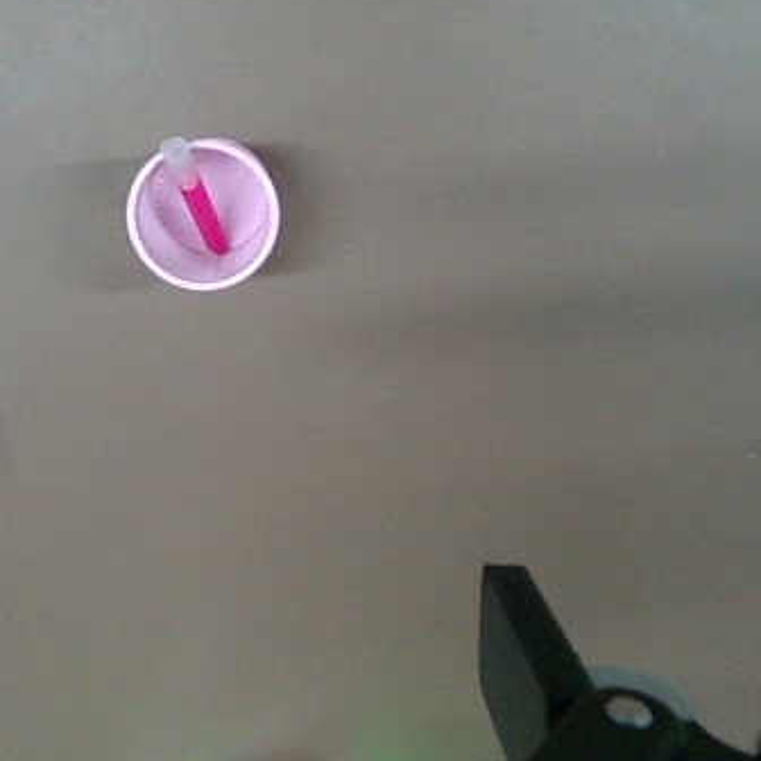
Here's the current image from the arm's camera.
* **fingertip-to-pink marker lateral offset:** 5.0cm to the left
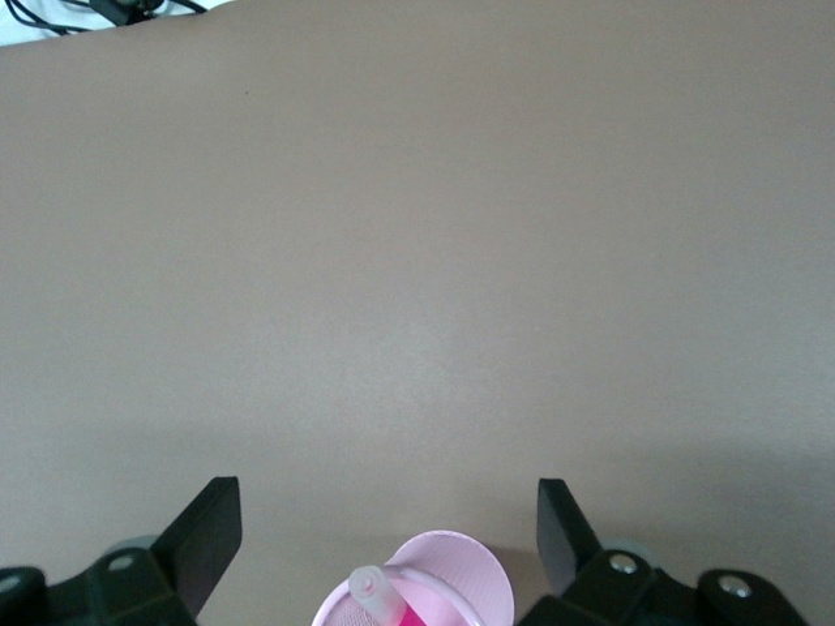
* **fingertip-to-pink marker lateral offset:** 1.0cm to the left
